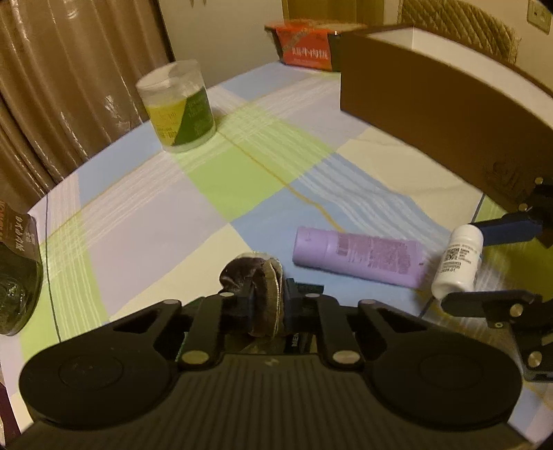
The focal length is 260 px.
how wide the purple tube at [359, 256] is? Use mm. 33
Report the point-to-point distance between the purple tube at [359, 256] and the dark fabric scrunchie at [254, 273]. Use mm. 85
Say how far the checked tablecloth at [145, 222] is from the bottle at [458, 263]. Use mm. 270
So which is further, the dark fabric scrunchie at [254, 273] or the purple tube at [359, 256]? purple tube
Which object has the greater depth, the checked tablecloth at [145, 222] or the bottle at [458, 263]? checked tablecloth
